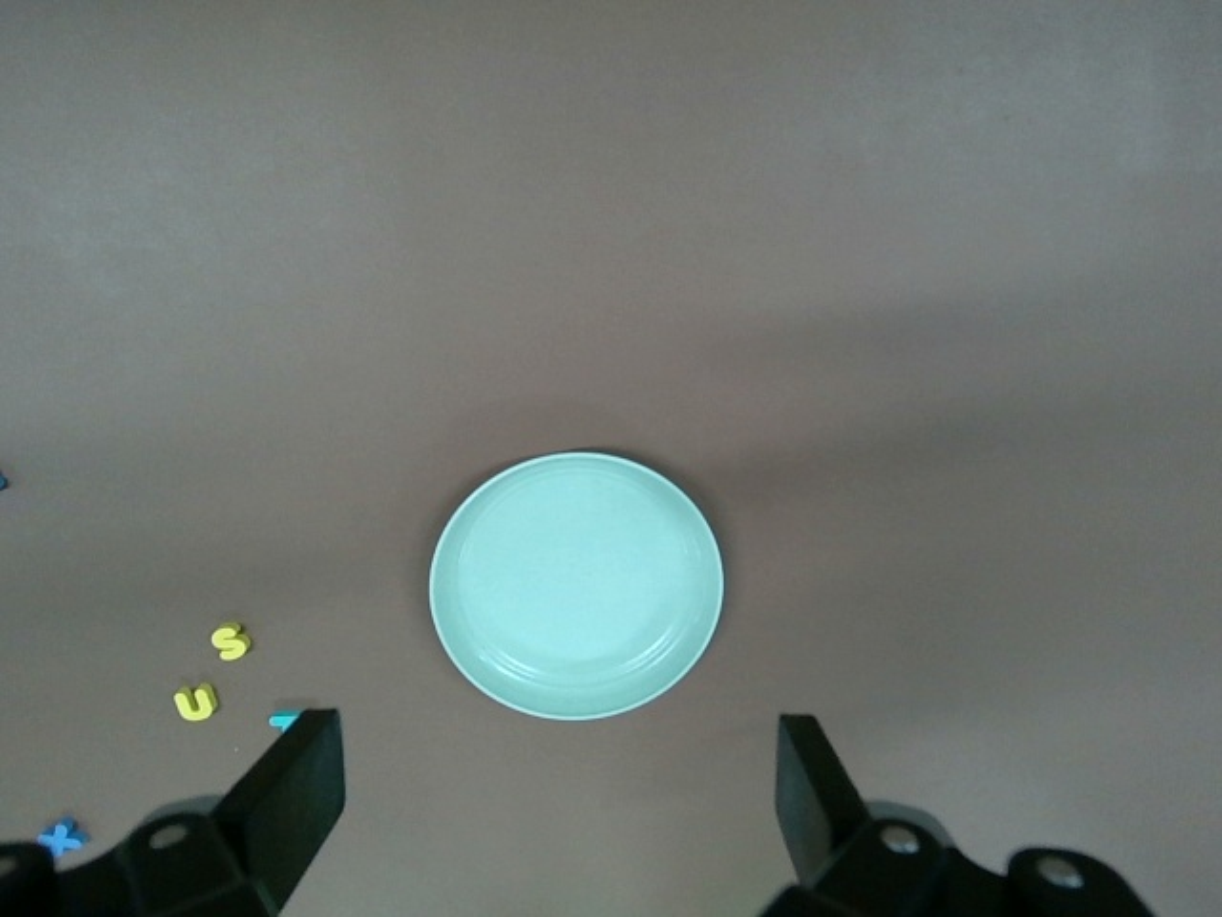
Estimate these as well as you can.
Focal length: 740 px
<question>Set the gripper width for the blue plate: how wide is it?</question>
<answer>Around 0.197 meters across.</answer>
